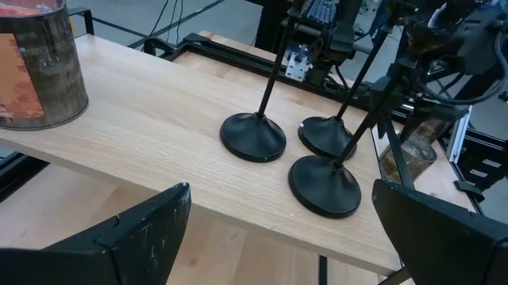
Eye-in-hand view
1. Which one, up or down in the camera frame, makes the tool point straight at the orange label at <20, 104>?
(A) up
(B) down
(A) up
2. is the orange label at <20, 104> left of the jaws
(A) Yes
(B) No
(A) Yes
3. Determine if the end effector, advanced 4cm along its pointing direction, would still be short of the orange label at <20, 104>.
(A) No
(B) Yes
(B) Yes
